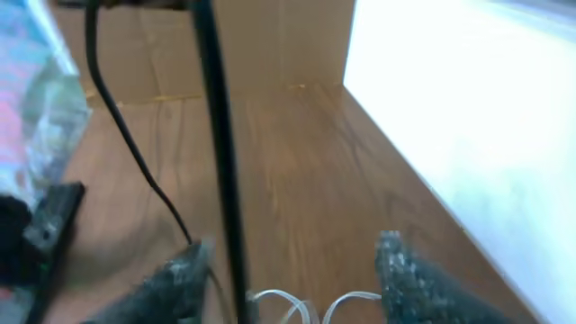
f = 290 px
the surface at 290,122 distance from lens (m) = 0.835
the surface at 176,19 depth value (m) = 0.788
distance camera to the surface at 531,196 (m) = 0.431
